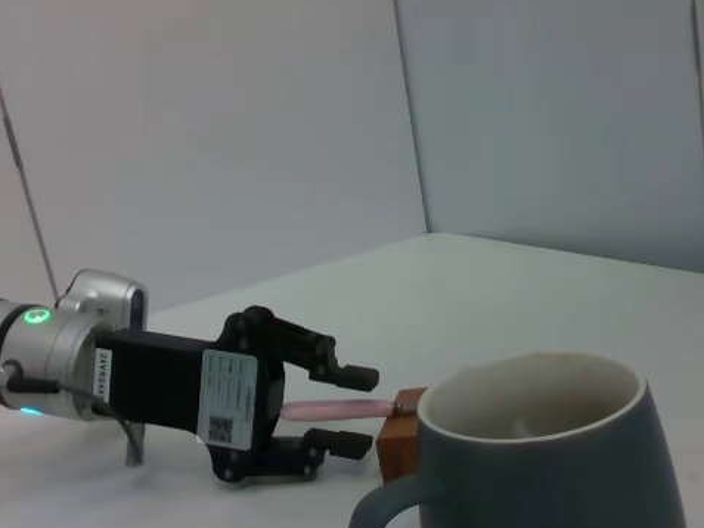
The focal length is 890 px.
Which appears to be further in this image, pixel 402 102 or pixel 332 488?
pixel 402 102

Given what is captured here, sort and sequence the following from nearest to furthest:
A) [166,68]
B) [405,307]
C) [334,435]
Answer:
[334,435]
[405,307]
[166,68]

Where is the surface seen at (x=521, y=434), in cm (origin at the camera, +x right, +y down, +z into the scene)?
(6.4, 6.4, 33.3)

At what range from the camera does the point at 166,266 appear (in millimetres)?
883

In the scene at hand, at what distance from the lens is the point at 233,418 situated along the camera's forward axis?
45.9 centimetres

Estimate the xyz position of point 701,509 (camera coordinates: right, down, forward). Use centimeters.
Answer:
(15.0, 10.5, 37.5)

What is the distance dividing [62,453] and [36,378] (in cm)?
11.3

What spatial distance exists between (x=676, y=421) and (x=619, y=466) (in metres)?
0.206

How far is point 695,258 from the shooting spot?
0.718 m

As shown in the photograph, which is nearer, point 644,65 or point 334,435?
point 334,435

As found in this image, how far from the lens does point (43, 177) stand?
0.820m

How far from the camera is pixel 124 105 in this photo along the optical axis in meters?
0.842

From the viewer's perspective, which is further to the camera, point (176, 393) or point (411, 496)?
point (176, 393)

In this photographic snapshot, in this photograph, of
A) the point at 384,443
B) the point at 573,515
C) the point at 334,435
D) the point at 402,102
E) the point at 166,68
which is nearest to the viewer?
the point at 573,515

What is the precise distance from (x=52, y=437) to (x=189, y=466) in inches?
5.30

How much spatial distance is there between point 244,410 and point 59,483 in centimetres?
14.4

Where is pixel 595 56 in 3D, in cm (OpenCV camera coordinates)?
(20.5, -17.5, 74.9)

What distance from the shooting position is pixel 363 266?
3.033 feet

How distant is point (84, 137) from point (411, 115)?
34.5cm

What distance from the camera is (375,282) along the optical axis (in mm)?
854

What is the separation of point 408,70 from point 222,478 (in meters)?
0.607

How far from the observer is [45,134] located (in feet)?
2.674

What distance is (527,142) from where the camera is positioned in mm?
847
